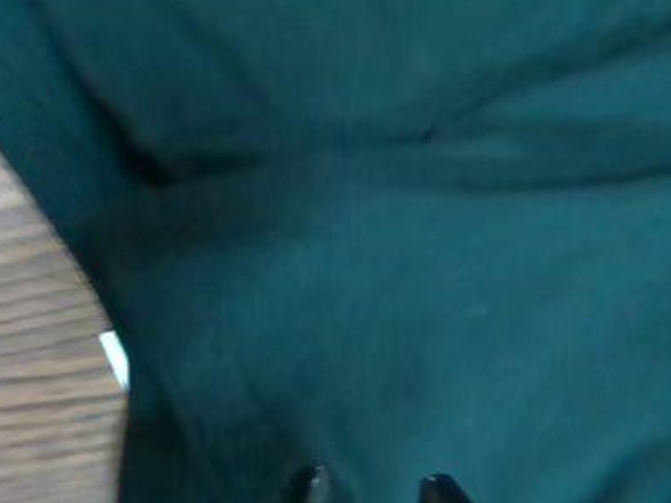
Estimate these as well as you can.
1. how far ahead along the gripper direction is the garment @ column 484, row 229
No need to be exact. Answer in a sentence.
Looking down the gripper's axis, the fingertips are behind the garment @ column 484, row 229 by 4in.
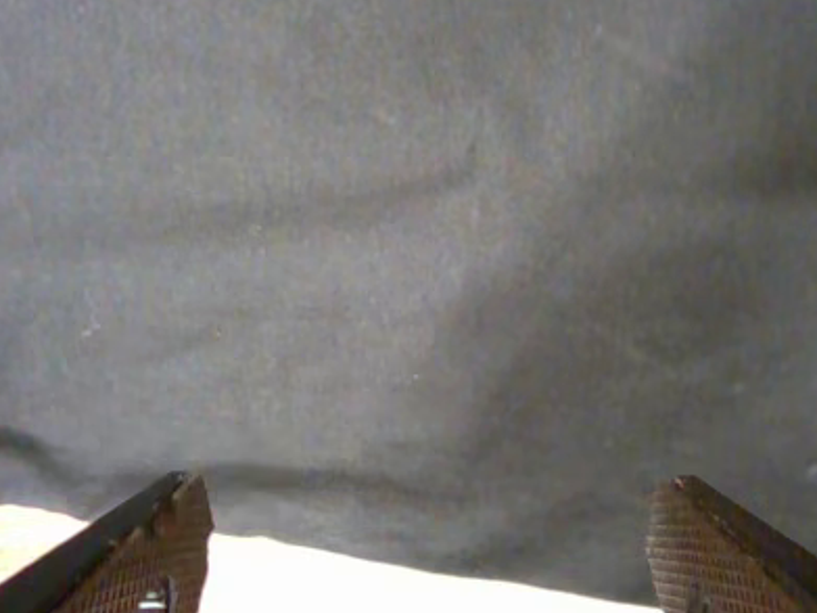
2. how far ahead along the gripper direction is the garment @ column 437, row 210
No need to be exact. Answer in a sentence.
Looking down the gripper's axis, the fingertips are behind the garment @ column 437, row 210 by 4in.
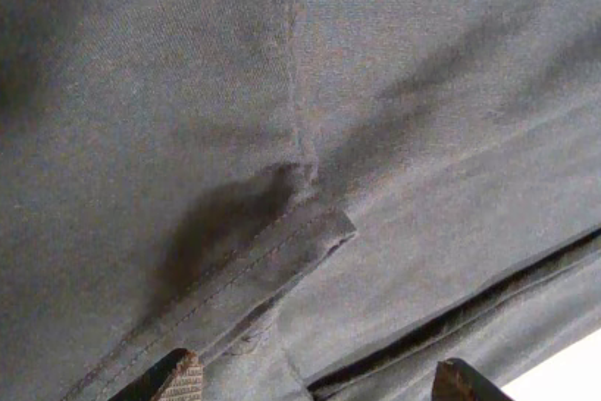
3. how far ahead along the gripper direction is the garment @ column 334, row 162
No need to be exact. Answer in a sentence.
Looking down the gripper's axis, the fingertips are behind the garment @ column 334, row 162 by 3in.
